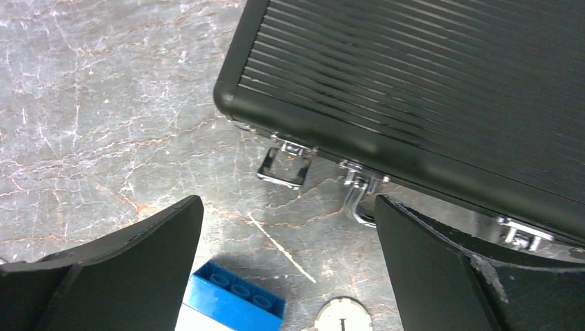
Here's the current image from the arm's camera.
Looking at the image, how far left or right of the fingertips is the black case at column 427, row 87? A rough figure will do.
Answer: 7 centimeters to the right
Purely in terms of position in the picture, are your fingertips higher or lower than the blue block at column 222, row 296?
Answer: higher
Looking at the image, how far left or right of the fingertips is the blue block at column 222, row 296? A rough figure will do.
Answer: 4 centimeters to the left
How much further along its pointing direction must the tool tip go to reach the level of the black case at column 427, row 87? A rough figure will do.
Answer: 5 centimeters
